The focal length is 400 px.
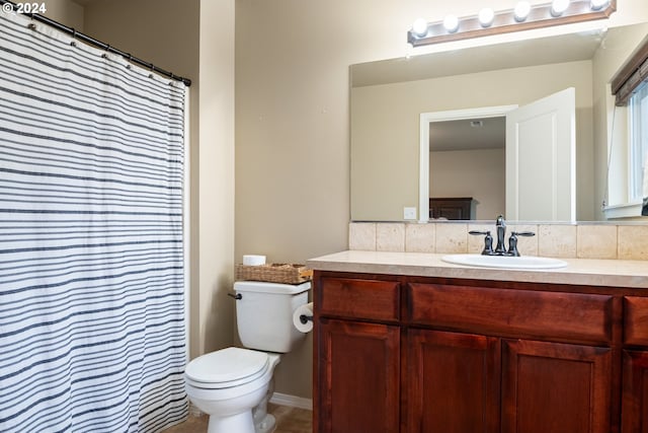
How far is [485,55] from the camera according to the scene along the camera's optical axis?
1982 millimetres

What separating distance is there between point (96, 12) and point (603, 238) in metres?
3.24

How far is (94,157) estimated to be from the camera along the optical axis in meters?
1.71

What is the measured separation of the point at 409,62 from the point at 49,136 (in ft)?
5.58

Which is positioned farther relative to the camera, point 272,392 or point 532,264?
point 272,392

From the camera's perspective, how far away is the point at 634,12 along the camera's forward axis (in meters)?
1.80

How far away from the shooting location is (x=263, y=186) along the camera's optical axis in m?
2.45

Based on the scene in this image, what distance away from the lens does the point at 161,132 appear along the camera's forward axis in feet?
6.88

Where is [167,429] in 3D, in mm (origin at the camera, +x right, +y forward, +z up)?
(-830, 2100, -1128)

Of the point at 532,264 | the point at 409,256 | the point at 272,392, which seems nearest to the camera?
the point at 532,264

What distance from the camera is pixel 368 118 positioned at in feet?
7.19

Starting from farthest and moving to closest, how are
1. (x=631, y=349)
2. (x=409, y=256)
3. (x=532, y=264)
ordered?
(x=409, y=256) > (x=532, y=264) > (x=631, y=349)

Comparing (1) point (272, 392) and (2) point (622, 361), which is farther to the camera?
(1) point (272, 392)

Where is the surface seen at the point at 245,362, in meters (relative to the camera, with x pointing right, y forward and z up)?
(-0.37, 1.89, -0.69)

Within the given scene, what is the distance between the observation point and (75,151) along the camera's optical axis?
1.63 metres

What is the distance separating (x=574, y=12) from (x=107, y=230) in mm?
2333

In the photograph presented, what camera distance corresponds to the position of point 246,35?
2.50 metres

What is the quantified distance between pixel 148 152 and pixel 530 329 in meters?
1.87

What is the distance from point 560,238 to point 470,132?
0.66 metres

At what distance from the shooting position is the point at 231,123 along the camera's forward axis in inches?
98.8

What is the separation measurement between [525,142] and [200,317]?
196 cm

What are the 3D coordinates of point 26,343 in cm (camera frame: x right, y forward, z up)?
(-107, 143, -46)

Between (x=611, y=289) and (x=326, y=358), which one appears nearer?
(x=611, y=289)
